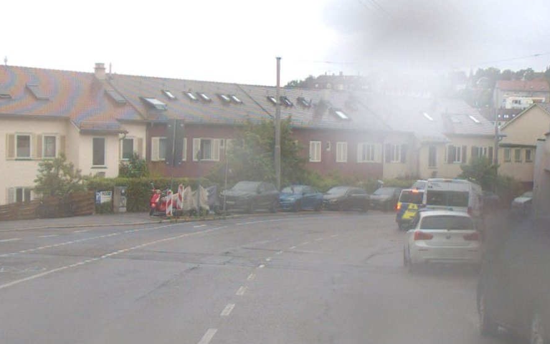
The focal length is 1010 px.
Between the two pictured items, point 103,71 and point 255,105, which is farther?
point 255,105

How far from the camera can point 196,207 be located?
46.6m

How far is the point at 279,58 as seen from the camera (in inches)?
2373

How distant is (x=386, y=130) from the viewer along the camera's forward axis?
7944 centimetres

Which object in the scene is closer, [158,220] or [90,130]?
[158,220]

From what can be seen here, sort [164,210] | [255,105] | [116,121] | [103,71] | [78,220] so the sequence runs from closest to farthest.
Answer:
[78,220], [164,210], [116,121], [103,71], [255,105]

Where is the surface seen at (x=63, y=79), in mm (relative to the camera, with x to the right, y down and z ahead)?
(-13360, -5541, 64368)

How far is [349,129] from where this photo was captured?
3036 inches

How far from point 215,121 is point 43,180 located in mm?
18722

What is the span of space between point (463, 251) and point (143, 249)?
878 cm

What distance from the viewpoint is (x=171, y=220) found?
43.5 metres

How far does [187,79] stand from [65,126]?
1434 cm

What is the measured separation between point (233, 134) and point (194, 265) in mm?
47476

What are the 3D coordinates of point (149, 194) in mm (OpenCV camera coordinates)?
(-6009, 1054, 48371)

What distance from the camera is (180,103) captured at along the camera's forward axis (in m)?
68.5

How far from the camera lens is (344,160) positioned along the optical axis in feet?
254

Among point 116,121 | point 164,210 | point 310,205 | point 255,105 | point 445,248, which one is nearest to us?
point 445,248

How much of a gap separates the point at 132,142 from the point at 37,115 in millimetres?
7530

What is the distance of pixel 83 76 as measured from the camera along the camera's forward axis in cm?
6619

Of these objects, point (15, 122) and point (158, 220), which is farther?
point (15, 122)

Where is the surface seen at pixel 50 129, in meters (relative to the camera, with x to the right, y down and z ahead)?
(-13.16, -2.33, 59.56)

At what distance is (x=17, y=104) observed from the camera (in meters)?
58.8

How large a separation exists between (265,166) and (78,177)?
12.8 meters
